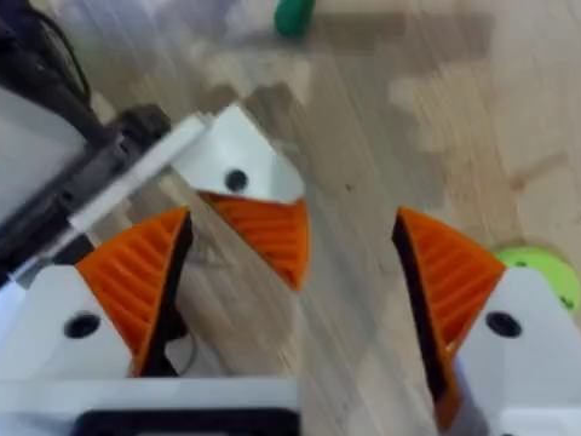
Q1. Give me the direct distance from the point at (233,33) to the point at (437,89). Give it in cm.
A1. 16.2

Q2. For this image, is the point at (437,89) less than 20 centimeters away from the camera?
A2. No

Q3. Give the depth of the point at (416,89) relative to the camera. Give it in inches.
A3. 13.5

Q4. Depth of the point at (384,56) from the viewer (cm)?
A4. 33.5

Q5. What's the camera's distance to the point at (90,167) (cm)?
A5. 18.0

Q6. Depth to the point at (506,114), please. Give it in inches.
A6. 13.6

